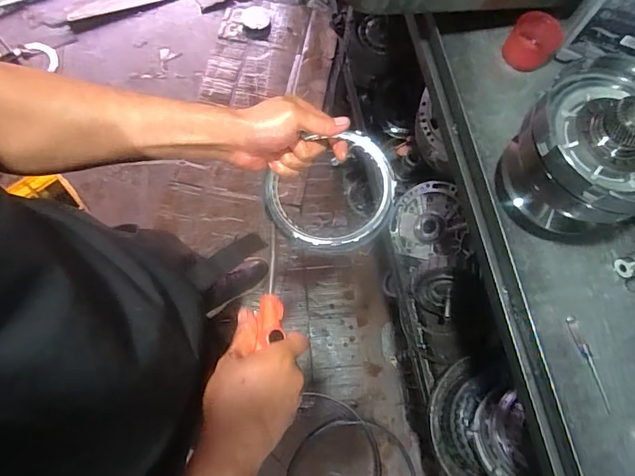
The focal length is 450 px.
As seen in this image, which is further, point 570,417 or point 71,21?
point 71,21

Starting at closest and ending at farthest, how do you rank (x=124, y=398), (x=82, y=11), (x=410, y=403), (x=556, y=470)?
1. (x=124, y=398)
2. (x=556, y=470)
3. (x=410, y=403)
4. (x=82, y=11)

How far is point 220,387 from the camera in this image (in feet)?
1.210

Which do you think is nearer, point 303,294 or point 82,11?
point 303,294

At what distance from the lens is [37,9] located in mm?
1791

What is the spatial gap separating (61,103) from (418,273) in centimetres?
69.1

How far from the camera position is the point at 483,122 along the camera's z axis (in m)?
0.644

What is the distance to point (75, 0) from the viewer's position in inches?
70.95

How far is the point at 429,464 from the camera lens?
1.276 metres

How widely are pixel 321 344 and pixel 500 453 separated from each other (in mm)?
710

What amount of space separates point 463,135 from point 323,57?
1220 mm

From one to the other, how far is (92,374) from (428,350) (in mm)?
790

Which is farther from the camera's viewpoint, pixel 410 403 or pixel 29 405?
pixel 410 403

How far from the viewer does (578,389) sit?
0.537 m

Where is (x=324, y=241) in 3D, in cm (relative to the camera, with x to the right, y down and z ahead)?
(0.9, 0.4, 56.3)

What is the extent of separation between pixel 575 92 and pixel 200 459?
531 mm

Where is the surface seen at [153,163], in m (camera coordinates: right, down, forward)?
(-0.562, -0.255, 1.562)

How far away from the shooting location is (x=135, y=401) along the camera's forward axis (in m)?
0.298

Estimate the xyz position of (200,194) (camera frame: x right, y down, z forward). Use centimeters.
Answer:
(-39.5, -14.9, 154.1)

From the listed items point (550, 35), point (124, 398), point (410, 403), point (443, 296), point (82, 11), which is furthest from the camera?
point (82, 11)

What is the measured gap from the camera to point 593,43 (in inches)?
25.06

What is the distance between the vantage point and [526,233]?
1.933 feet

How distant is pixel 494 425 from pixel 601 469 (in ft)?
0.852
